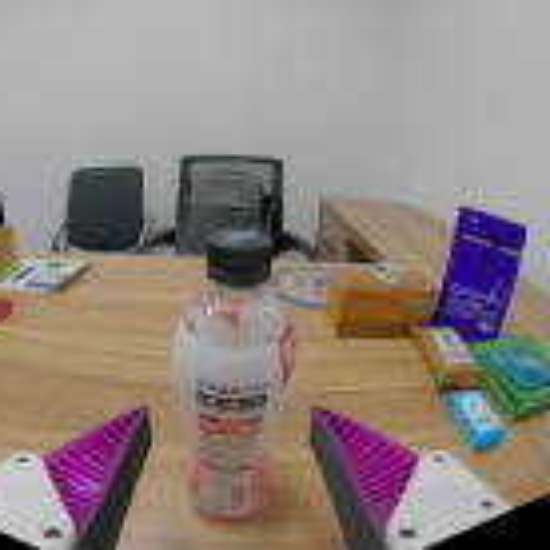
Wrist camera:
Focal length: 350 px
distance from camera to point (x=408, y=85) in m? Round it. Answer in a sentence. The camera is separated from point (x=408, y=85) by 1.4 meters.
Report the depth value at point (x=384, y=360). In m, please. Round it. Answer in a sentence. Point (x=384, y=360) sits 0.4 meters from the camera.
Of the two, point (x=49, y=161) and point (x=17, y=344), which one is farther back? Answer in a sentence. Given point (x=49, y=161) and point (x=17, y=344), the farther one from the lens is point (x=49, y=161).
